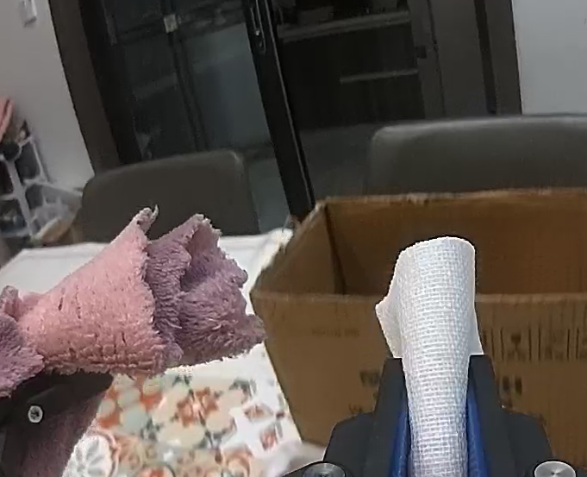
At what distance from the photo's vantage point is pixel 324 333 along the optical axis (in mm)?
327

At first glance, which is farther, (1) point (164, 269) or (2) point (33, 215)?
(2) point (33, 215)

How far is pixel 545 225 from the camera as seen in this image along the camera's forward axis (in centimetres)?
37.9

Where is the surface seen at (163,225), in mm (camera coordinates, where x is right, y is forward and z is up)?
(-226, 900, 21)

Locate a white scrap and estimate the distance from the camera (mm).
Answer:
(286, 456), 410 mm

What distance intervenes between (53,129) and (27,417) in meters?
2.152

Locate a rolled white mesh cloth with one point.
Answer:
[438,417]

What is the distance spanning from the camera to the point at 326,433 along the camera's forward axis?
379 mm

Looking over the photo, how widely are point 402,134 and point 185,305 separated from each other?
2.073 feet

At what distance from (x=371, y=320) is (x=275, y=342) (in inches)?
2.92

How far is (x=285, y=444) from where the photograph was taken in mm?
423

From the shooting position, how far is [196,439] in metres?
0.456

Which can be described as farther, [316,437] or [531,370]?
[316,437]

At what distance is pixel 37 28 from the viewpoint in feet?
5.906

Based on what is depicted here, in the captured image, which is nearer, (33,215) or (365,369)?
(365,369)

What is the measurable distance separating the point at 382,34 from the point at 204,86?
1856 millimetres

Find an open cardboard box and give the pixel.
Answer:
[553, 359]

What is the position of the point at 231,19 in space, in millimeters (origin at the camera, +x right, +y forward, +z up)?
(-232, 1634, 702)

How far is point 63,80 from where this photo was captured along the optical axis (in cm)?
186.7

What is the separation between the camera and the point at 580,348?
0.257 m
